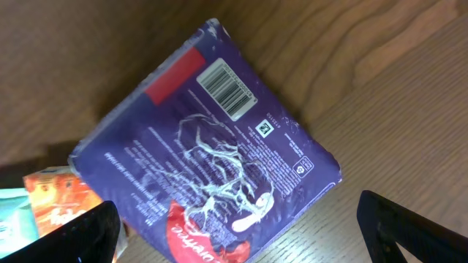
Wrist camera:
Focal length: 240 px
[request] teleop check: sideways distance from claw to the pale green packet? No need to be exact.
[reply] Left: 165 mm
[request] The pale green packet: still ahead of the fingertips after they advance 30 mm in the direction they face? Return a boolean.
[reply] True
